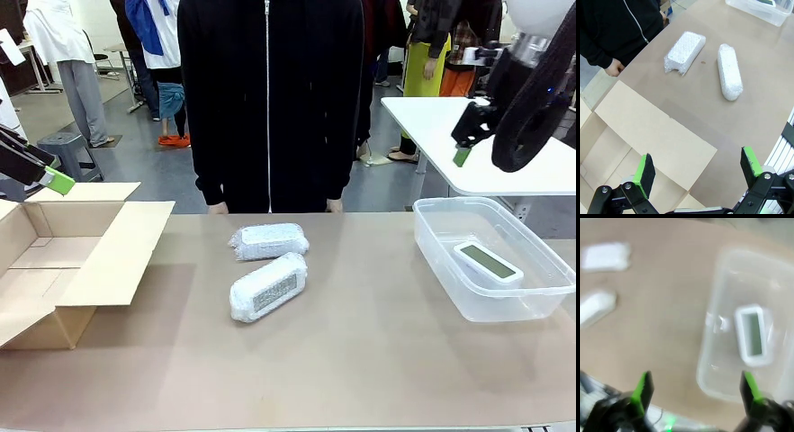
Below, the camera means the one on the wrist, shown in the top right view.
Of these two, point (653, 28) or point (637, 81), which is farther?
point (653, 28)

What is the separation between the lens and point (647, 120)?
39.9 cm

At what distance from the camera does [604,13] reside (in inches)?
17.99

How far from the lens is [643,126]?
1.295ft

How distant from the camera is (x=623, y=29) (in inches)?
21.80

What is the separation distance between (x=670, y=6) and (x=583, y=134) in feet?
6.39

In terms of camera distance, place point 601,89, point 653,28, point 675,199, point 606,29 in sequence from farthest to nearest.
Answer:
point 601,89 → point 653,28 → point 606,29 → point 675,199

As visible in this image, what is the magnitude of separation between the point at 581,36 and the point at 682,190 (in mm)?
648

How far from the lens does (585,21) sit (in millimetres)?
449

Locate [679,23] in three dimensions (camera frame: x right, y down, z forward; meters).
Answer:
(-0.034, -0.366, 0.637)

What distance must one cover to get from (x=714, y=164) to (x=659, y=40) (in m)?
0.51

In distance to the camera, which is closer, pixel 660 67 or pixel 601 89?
pixel 660 67

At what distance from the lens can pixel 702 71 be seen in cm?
54.9

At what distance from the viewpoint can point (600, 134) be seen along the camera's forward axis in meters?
0.50

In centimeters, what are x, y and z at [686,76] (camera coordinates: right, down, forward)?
(-0.2, -10.4, 54.9)

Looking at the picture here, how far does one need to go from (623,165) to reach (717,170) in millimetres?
298

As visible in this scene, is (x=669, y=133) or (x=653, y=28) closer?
(x=669, y=133)

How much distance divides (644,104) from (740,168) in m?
0.33

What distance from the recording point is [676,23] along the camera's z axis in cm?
63.6

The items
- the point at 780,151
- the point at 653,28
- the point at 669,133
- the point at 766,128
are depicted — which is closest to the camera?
the point at 669,133

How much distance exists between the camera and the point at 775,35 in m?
0.58

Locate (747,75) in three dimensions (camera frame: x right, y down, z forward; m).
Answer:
(0.213, -0.110, 0.530)

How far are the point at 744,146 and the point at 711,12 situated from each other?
583 mm
